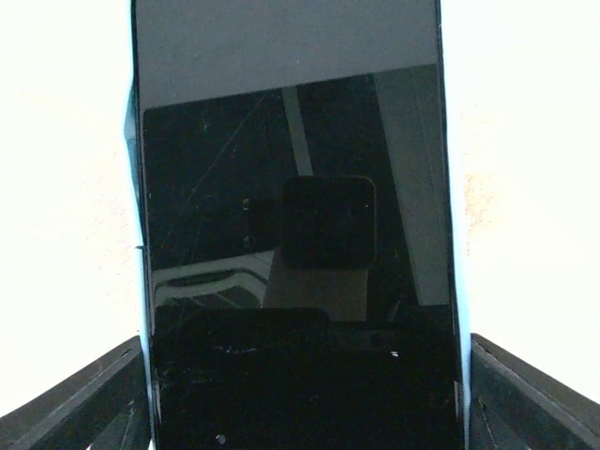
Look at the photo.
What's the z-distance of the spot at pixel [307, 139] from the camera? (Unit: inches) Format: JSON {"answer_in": 3.2}
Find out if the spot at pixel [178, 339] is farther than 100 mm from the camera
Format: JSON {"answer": false}
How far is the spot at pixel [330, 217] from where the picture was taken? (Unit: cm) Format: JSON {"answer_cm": 8.0}
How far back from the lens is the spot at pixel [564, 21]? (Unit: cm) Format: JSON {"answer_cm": 10.4}
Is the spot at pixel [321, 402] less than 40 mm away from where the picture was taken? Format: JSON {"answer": false}
